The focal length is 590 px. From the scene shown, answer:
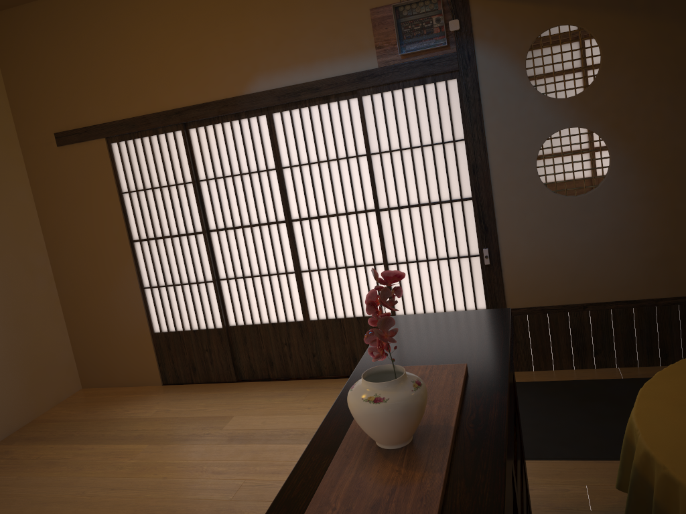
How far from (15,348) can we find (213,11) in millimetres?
2874

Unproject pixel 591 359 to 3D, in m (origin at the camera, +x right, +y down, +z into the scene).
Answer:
(1.59, 0.76, 3.81)

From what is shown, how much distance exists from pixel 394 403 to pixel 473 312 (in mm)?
1057

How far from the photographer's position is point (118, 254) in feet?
15.3

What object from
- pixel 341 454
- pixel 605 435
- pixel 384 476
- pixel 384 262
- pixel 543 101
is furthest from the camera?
pixel 384 262

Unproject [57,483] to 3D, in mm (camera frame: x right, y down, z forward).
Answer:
(-1685, 1439, 3503)

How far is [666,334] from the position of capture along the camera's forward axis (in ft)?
12.0

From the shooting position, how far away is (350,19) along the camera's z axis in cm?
379

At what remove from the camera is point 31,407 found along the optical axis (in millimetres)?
4531

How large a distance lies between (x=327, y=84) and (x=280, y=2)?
2.02 feet

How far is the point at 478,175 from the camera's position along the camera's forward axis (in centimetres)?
376

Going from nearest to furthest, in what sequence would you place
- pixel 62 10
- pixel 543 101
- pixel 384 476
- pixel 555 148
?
pixel 384 476
pixel 543 101
pixel 62 10
pixel 555 148

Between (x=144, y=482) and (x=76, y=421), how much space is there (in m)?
1.32

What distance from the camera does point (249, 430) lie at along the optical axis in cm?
376

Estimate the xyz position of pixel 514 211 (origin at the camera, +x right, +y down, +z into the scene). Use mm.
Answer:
(1082, -181, 3753)

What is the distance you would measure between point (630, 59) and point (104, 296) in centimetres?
410

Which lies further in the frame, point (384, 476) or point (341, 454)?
point (341, 454)

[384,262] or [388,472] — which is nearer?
[388,472]

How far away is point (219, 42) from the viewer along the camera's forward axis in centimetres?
406

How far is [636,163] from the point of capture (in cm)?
350

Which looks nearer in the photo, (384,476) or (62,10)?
(384,476)

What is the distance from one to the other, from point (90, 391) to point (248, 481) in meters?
2.38

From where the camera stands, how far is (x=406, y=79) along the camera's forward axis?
12.3ft
